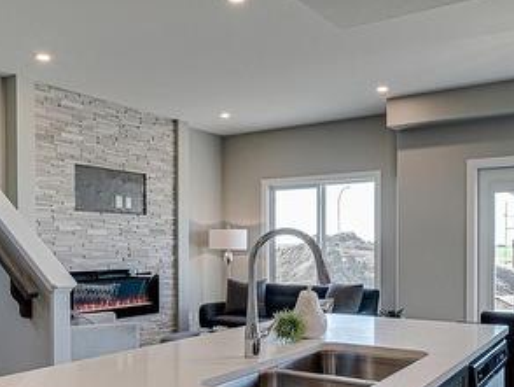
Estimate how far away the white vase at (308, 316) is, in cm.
220.3
